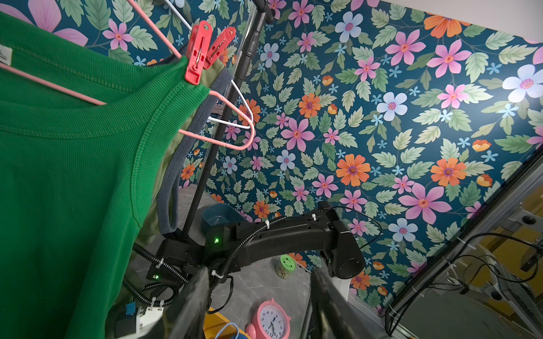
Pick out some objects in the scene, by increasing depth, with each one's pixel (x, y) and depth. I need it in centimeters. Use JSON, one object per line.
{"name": "red clothespin", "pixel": [199, 41], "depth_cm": 18.0}
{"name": "green tank top", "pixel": [78, 176], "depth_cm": 19.1}
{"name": "red clothespin", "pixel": [222, 41], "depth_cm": 24.5}
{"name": "black metal clothes rack", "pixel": [264, 15], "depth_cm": 42.4}
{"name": "pink alarm clock", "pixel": [270, 321], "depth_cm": 55.5}
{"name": "green spool", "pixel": [287, 265], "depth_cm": 73.6}

